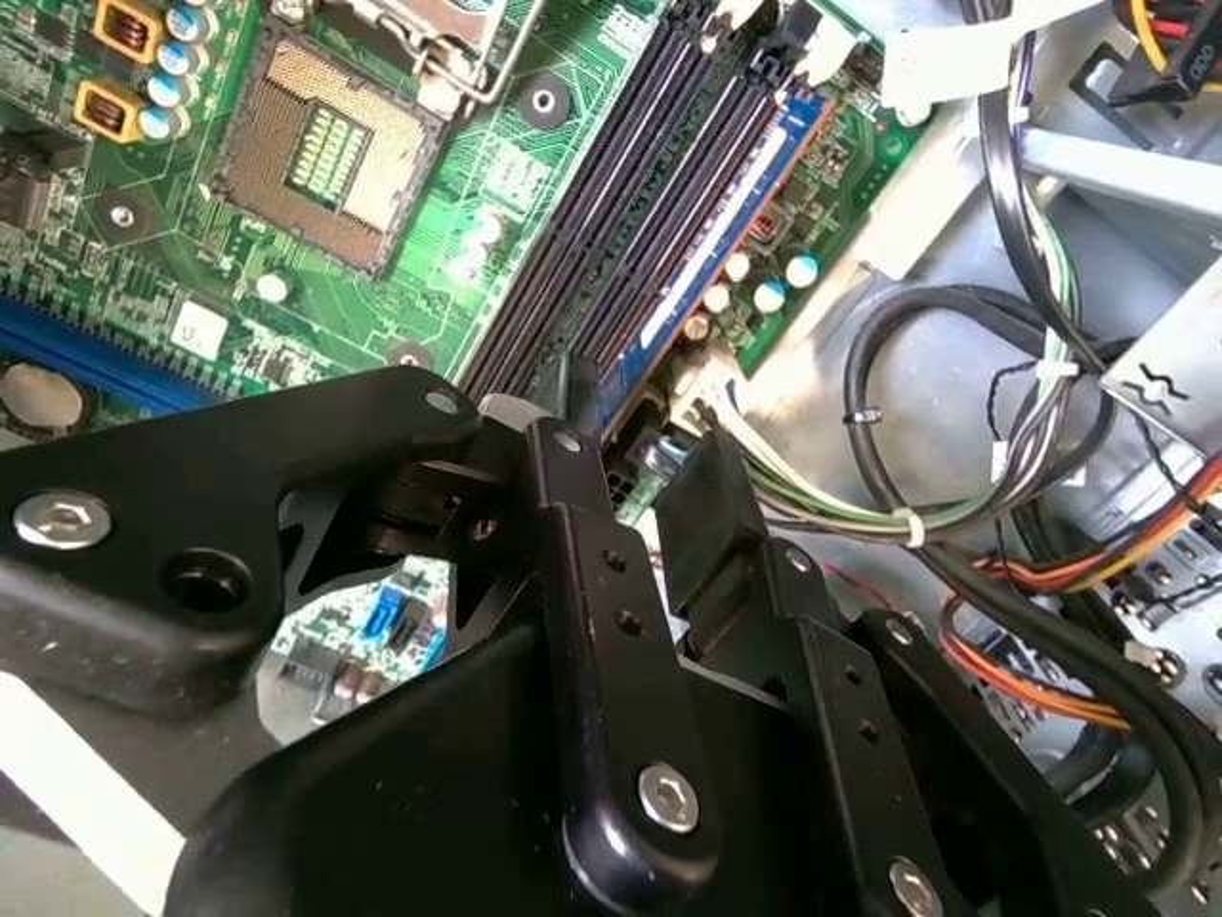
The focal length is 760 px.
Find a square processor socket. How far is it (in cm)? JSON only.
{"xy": [329, 153], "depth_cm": 17.7}
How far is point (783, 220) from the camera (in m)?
0.182
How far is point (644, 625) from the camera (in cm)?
8.1
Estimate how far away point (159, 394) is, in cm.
19.9
